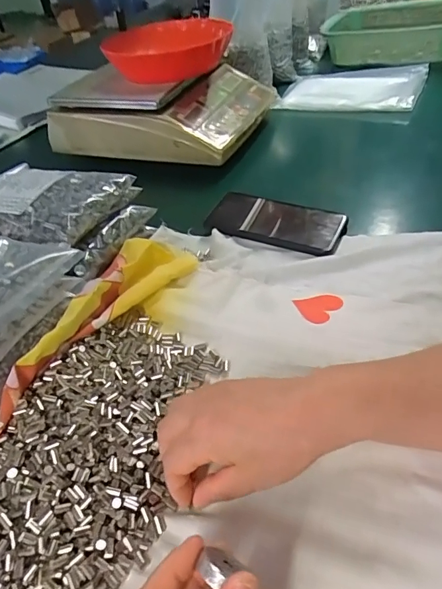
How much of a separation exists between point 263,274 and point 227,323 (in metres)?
0.083

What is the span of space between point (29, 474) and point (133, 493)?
0.074m

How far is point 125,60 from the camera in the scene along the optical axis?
2.222ft

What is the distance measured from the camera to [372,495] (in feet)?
0.969

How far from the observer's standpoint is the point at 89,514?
296mm

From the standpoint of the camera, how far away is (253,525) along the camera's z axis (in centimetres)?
28.8

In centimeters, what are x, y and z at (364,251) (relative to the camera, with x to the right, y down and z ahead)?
(15.5, -4.7, 47.6)

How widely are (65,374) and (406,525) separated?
28.4cm

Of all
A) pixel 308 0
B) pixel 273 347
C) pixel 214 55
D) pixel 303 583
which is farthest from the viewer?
pixel 308 0

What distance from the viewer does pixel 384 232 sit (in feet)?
1.722

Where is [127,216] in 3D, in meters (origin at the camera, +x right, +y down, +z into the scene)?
(-0.107, -0.090, 0.506)

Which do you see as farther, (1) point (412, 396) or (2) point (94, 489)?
(2) point (94, 489)

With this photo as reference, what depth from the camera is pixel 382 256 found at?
473 mm

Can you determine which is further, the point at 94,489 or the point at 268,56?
the point at 268,56

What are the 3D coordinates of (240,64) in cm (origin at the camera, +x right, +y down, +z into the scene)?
(3.7, -43.9, 84.3)

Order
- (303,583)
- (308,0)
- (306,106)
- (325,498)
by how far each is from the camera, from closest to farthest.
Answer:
(303,583) < (325,498) < (306,106) < (308,0)

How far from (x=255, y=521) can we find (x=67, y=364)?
20.8 centimetres

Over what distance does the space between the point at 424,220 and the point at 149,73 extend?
473 mm

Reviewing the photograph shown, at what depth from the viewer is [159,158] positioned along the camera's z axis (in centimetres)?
69.3

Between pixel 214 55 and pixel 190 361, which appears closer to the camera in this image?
pixel 190 361

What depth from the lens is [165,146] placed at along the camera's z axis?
670 millimetres

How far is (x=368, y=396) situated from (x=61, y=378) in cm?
25.2

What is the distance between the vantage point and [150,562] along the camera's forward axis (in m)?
0.284
